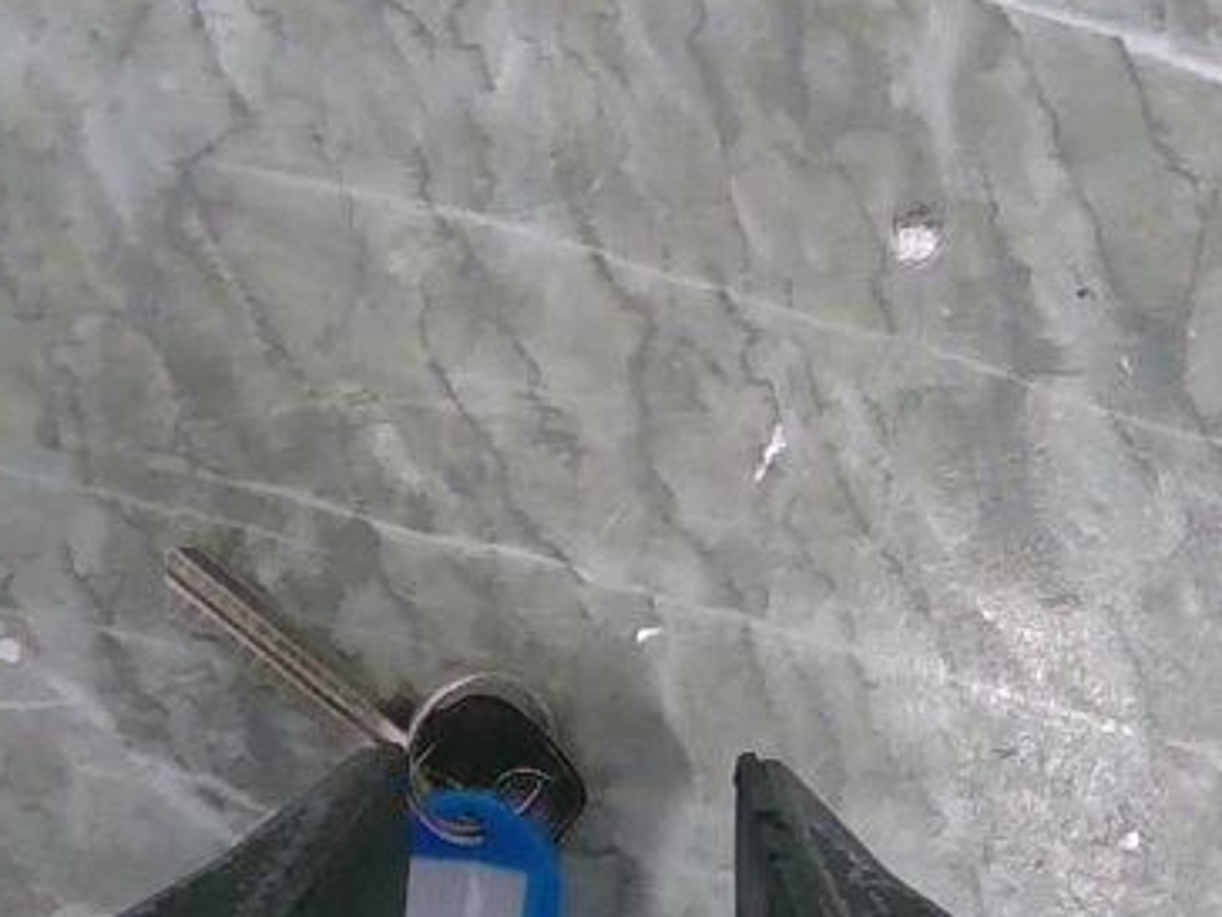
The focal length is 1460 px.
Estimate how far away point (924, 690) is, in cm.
16.9
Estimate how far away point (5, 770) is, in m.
0.156
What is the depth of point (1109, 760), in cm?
17.2
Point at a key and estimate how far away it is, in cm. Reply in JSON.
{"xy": [209, 589], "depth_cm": 15.7}
